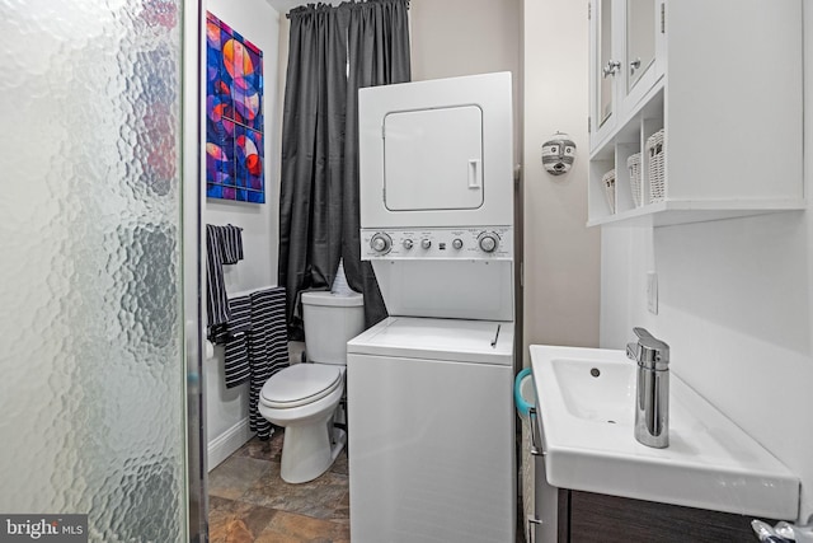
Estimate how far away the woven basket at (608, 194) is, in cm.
123.4
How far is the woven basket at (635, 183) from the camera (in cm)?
97.7
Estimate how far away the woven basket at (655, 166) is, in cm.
78.7
